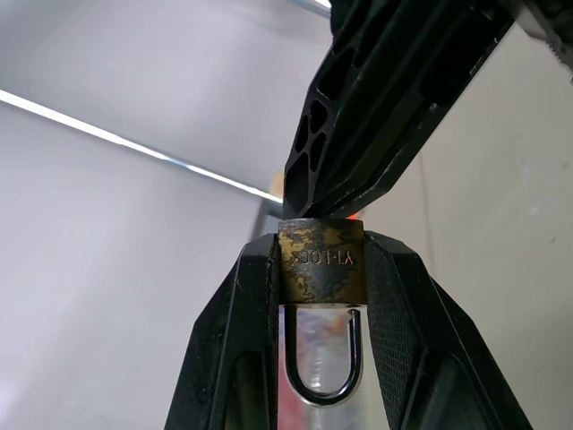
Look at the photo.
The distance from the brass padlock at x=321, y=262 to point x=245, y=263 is 2.4cm.
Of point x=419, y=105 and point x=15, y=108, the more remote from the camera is point x=15, y=108.
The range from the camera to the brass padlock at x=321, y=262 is 9.2cm.
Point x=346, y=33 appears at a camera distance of 7.9cm.
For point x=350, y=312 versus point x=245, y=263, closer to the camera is point x=245, y=263.
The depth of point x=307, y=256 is 9.2cm.
